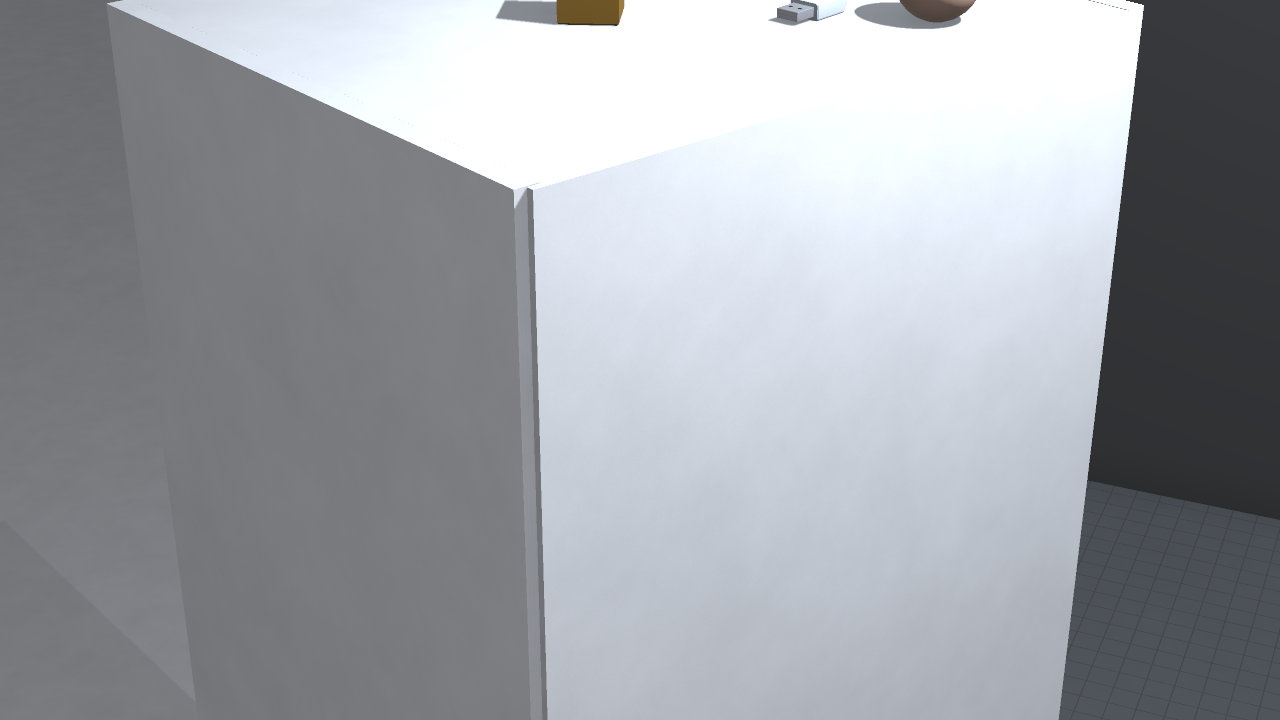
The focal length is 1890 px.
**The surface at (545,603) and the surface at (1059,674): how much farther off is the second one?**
From the viewpoint, the surface at (1059,674) is farther than the surface at (545,603) by approximately 29.0 cm.

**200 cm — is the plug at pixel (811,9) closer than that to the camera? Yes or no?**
Yes.

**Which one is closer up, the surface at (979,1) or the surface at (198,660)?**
Between the surface at (979,1) and the surface at (198,660), the one closer to the camera is the surface at (979,1).

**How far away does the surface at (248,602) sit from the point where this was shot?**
The depth of the surface at (248,602) is 95.9 cm.

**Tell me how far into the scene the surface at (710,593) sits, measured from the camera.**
The depth of the surface at (710,593) is 81.0 cm.

